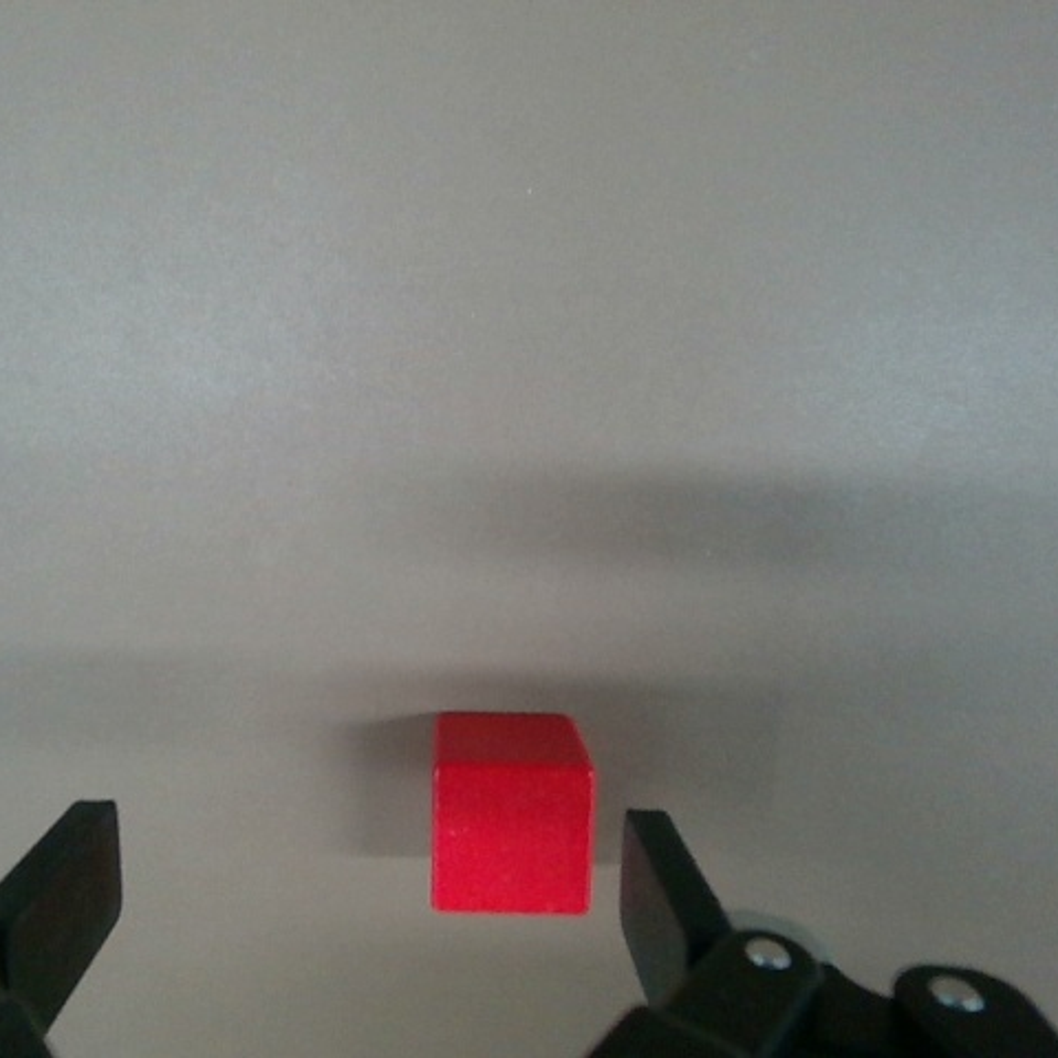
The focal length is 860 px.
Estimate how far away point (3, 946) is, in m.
0.114
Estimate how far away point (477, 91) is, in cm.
28.1
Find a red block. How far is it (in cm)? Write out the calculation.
Position in the image: (514, 776)
Edges: (513, 715), (513, 911)
Size in the image = 911 − 715 = 196 px
Real size ≈ 6.4 cm
Depth = focal length × real size / size in the image = 860 × 6.4 / 196 = 28.1 cm
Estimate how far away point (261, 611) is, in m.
0.306
